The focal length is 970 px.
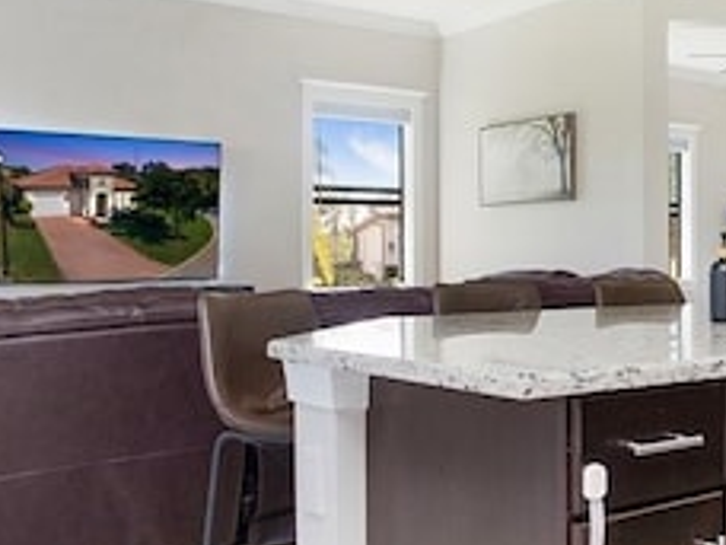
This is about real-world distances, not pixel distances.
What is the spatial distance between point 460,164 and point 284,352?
570 cm

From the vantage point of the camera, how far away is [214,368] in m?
2.58

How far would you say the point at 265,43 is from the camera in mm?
7097

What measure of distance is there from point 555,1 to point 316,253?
2.49 metres

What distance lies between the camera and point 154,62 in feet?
22.2

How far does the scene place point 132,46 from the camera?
264 inches

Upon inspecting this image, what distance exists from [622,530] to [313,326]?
1.68 meters

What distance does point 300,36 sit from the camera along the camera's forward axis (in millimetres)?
7219

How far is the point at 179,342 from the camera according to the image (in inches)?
143

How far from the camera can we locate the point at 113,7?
262 inches

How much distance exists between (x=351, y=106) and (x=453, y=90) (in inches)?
31.0

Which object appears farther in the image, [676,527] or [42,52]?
[42,52]

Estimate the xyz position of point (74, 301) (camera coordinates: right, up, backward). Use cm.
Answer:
(-92, -10, -358)

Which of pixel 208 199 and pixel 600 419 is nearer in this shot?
pixel 600 419

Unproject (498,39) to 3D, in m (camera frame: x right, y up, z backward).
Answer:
(0.99, 1.68, -6.98)

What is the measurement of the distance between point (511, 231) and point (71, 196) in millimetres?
2789

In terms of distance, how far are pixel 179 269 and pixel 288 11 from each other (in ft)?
6.45

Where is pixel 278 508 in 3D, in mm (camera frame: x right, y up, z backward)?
(-283, -877, -3785)

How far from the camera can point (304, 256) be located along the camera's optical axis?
7.24 meters

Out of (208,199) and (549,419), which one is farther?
(208,199)

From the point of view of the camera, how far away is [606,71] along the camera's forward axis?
5.86 m
